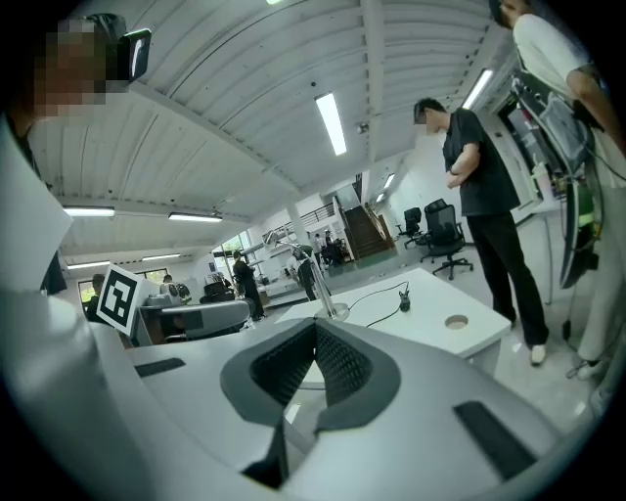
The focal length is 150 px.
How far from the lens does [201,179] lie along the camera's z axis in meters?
1.939

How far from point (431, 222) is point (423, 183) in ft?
5.336

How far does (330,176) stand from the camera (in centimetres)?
340.3

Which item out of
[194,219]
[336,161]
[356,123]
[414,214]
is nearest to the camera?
[356,123]

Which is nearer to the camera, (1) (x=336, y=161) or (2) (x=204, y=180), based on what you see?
(2) (x=204, y=180)

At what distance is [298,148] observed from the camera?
2.213 metres

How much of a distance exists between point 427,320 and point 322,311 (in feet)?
1.318

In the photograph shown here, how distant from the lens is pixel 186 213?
2103 mm

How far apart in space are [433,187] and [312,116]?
2964 millimetres

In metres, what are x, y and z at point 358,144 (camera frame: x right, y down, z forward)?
(0.853, -2.049, 2.550)

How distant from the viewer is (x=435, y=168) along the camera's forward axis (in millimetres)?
2373

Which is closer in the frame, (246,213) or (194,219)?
(194,219)

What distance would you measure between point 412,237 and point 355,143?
2850 millimetres

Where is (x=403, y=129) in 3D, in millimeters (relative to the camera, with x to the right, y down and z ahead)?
(1760, -2355, 2243)

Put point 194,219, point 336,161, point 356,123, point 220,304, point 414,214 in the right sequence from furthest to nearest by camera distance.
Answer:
point 414,214 → point 336,161 → point 194,219 → point 356,123 → point 220,304

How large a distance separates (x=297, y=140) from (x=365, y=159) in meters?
1.879

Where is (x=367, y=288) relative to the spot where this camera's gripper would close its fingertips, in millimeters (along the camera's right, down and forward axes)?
(278, 165, 633)

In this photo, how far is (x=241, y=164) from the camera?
2.077 m

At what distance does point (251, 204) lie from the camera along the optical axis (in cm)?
352.9

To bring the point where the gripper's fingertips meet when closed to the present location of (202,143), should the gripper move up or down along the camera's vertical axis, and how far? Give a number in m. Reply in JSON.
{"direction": "up", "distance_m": 1.355}

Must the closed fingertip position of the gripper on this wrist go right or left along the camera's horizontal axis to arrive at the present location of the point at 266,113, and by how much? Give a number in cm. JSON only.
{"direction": "left", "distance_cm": 58.8}

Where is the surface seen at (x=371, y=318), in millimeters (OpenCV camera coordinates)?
(185, 240, 450)

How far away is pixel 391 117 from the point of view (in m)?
1.905

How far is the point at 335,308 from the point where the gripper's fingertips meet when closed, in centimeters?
50.8

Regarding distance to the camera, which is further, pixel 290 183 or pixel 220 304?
pixel 290 183

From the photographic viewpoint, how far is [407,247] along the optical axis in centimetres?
383.3

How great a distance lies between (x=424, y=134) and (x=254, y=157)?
3.259 m
